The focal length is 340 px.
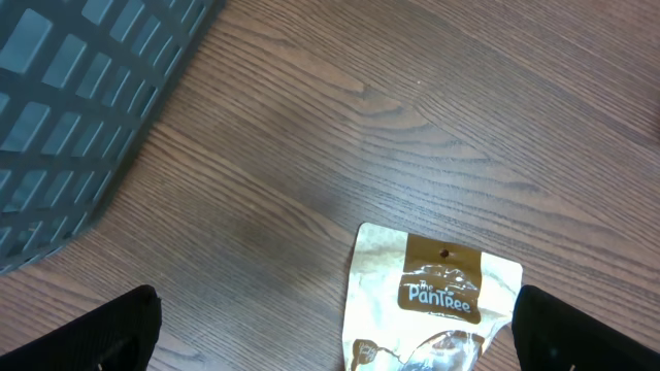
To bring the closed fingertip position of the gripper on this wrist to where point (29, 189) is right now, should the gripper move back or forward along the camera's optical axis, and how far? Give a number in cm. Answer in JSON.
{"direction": "forward", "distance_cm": 8.4}

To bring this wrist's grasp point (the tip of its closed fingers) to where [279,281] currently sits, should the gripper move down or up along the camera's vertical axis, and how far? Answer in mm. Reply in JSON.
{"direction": "down", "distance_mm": 52}

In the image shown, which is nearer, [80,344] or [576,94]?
[80,344]

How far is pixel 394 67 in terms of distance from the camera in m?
0.31

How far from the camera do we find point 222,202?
0.987 ft

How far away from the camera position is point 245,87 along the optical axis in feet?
0.99

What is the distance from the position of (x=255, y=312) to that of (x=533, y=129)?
12.05 inches

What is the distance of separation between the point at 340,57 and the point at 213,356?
0.965ft

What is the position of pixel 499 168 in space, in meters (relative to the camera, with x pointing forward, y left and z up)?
(0.307, -0.156, 0.016)

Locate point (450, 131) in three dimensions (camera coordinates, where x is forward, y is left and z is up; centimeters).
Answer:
(30.7, -11.0, 5.0)

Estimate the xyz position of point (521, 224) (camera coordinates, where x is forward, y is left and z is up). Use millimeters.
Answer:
(307, -176, -35)

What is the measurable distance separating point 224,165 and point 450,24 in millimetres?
244

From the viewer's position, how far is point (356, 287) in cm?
29.1

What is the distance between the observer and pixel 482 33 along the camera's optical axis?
30.8 centimetres

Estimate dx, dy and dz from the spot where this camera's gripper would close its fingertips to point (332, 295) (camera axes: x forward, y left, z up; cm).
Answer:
(20.7, -0.3, -6.5)

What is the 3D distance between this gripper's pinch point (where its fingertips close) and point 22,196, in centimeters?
18.6

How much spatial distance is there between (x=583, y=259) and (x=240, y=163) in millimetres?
328

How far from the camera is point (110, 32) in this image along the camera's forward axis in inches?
6.91

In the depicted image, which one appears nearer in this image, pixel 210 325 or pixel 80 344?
pixel 80 344

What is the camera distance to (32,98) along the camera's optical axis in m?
0.15

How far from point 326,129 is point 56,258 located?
0.27m

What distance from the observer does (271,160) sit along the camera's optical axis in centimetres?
30.2

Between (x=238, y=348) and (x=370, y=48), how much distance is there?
0.976ft

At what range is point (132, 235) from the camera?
0.30 m

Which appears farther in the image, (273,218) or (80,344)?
(273,218)
